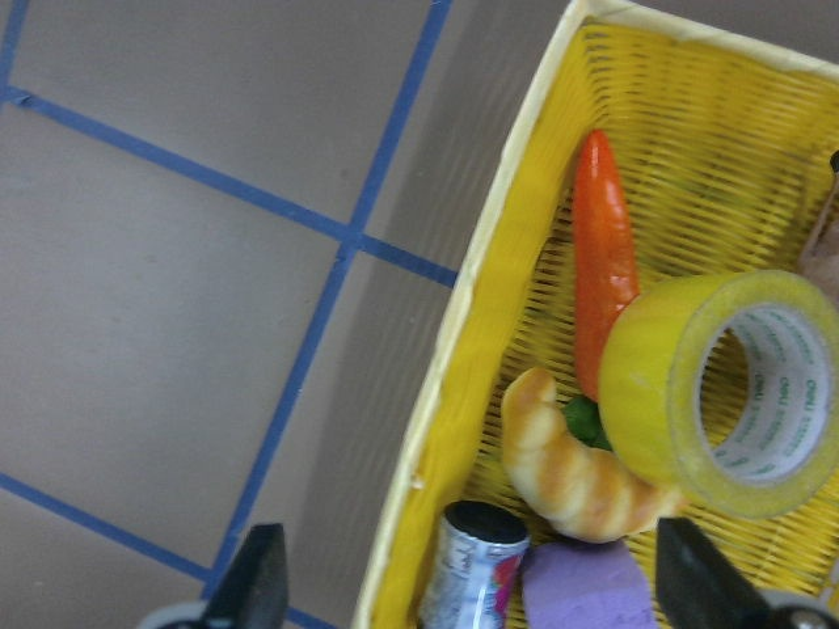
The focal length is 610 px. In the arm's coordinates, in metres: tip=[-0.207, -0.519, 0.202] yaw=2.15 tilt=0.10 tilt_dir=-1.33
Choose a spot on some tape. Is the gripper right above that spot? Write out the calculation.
Tape: at (779, 452)
Going straight down, the gripper lands at: (476, 396)
Gap right in the picture ≈ 0.146 m
Gap up in the picture ≈ -0.023 m
Picture right, in the arm's axes = (cos(yaw), sin(yaw)) = (cos(2.15), sin(2.15)) = (-0.547, 0.837)
Picture up, in the arm's axes = (-sin(yaw), cos(yaw)) = (-0.837, -0.547)
Move = gap right × picture right + gap up × picture up = 0.146 × (-0.547, 0.837) + (-0.023) × (-0.837, -0.547) = (-0.061, 0.135) m
New position = tip + move = (-0.207, -0.519) + (-0.061, 0.135) = (-0.268, -0.384) m
Distance to move = √((-0.061)² + 0.135²) = 0.148 m
Lined up (within 0.02 m)? 0.148 ≥ 0.02, so no
